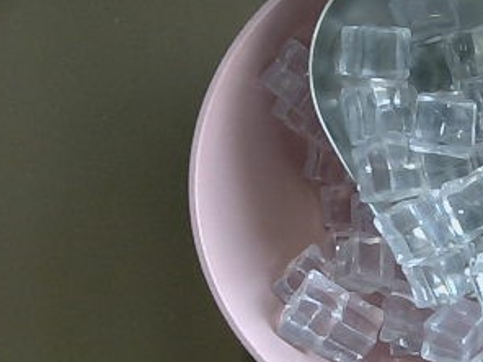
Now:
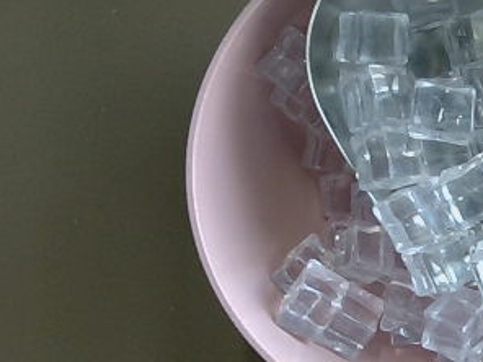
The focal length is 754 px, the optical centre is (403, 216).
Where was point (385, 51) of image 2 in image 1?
[387, 65]
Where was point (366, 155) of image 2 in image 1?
[367, 168]
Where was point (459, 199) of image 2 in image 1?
[460, 212]
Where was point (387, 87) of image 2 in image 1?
[389, 100]
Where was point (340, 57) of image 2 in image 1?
[342, 71]
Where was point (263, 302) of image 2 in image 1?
[264, 312]
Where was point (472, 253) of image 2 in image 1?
[472, 265]
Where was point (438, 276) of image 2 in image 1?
[438, 288]
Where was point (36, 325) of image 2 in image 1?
[36, 333]
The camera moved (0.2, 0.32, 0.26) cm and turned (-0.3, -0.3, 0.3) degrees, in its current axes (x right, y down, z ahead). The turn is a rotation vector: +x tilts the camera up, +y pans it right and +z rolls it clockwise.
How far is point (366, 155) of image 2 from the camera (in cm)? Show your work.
In image 1: (367, 168)
Lens distortion: small
With the camera's turn undone = (367, 168) rotated by (0.3, 0.3, -0.3) degrees = (371, 164)
Shift in y = 164 − 155 = 9 px, too small to triangulate
Estimated depth ≈ 29.8 cm
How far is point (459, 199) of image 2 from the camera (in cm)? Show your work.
In image 1: (460, 212)
Lens distortion: small
With the camera's turn undone = (460, 212) rotated by (0.3, 0.3, -0.3) degrees = (464, 208)
Shift in y = 208 − 199 = 9 px, too small to triangulate
Estimated depth ≈ 29.3 cm
